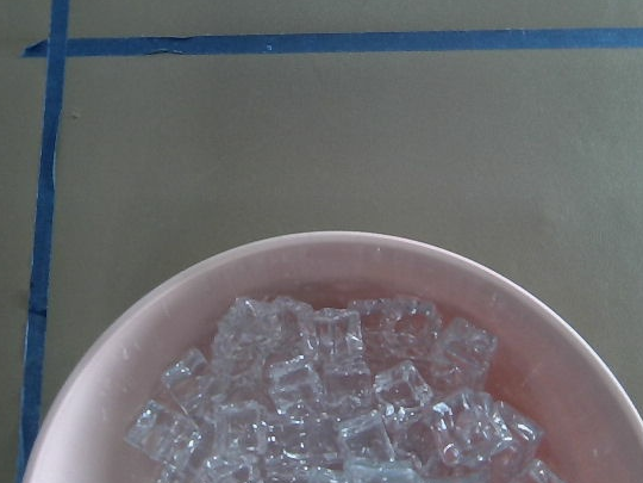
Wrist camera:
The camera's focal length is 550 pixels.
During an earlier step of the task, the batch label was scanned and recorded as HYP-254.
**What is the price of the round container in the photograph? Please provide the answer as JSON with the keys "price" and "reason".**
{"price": null, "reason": "The price cannot be determined from the photograph."}

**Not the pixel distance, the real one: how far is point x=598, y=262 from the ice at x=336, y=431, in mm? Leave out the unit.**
152

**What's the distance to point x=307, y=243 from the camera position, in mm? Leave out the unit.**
176

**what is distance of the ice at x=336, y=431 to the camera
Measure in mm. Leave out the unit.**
223

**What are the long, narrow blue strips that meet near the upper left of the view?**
Strips of blue tape

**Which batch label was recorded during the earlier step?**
The batch label recorded during the earlier step was HYP-254.

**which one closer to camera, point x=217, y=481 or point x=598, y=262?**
point x=217, y=481

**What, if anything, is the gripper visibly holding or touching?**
No gripper is visible in the photograph, and nothing can be seen being held or touched by one.

